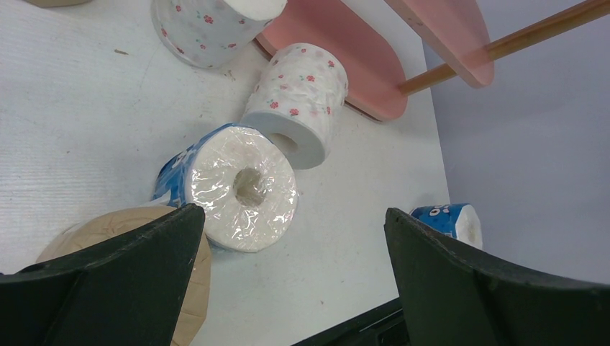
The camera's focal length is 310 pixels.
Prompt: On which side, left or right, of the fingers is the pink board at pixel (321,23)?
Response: I'd say right.

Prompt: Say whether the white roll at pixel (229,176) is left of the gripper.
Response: Yes.

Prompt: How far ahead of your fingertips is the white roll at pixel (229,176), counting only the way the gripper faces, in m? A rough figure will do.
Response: 0.08 m from the fingertips.

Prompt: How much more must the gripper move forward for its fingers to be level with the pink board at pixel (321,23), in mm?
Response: 429 mm forward.

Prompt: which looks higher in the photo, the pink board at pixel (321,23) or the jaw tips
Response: In the photo, the pink board at pixel (321,23) appears higher than the jaw tips.

